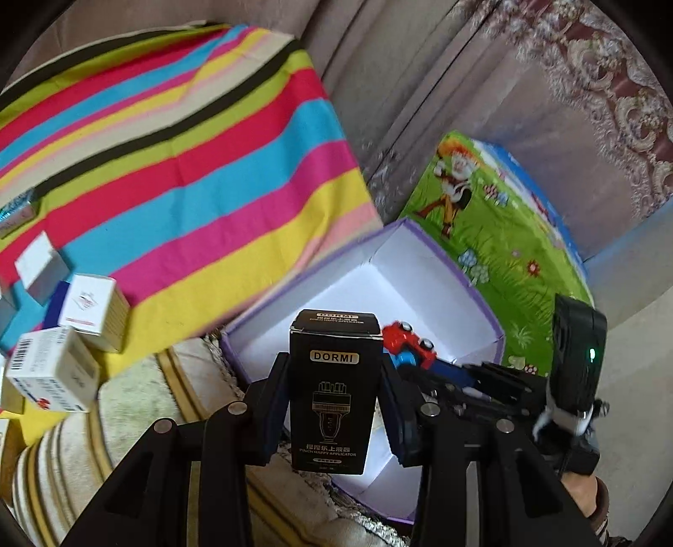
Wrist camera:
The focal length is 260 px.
1. What's the depth to the rainbow-striped cloth at (202, 168)?
about 9.7 inches
2. Which is at less depth: the point at (338, 209) or the point at (136, 244)?
the point at (136, 244)
3. How far does the camera sit from the point at (396, 256)?
about 15.4 inches
4. Camera distance of the point at (397, 229)?
about 14.1 inches
5. Depth-wise, which is further back, the point at (247, 254) or the point at (353, 133)?
the point at (353, 133)
6. depth of the point at (450, 98)
about 24.5 inches
